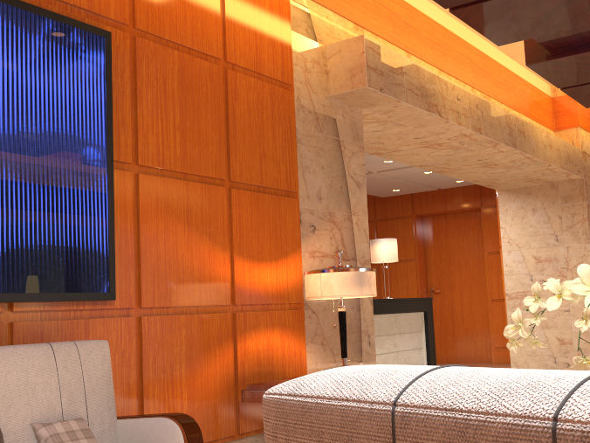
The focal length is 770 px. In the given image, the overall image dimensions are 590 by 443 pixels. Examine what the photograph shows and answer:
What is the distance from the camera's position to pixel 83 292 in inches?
154

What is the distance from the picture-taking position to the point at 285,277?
5396 millimetres

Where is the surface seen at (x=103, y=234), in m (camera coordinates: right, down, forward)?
(-0.99, 0.07, 4.05)

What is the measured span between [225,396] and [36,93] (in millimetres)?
2115

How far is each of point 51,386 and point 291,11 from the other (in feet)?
11.7

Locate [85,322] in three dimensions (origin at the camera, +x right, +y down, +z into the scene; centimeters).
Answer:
(-106, 51, 397)

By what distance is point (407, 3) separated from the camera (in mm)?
7552

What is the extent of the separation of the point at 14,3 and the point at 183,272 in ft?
5.65

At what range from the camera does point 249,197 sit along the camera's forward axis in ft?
16.9

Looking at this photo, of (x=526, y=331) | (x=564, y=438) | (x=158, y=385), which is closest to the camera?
(x=564, y=438)

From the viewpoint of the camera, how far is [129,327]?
420 centimetres

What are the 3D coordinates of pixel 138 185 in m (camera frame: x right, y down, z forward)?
(-0.88, -0.20, 4.37)

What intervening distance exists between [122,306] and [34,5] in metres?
1.59

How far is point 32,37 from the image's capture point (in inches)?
150

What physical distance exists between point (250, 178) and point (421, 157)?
13.6 feet

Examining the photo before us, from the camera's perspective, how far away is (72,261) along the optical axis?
12.7ft

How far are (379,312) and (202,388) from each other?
518 cm

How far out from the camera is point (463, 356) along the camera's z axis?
537 inches

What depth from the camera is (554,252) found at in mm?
11150

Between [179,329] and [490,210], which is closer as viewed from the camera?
[179,329]

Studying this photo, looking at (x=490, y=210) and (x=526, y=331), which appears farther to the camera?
(x=490, y=210)

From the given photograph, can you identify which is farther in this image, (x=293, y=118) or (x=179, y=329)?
(x=293, y=118)

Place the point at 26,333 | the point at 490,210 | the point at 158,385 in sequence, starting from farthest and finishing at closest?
the point at 490,210
the point at 158,385
the point at 26,333
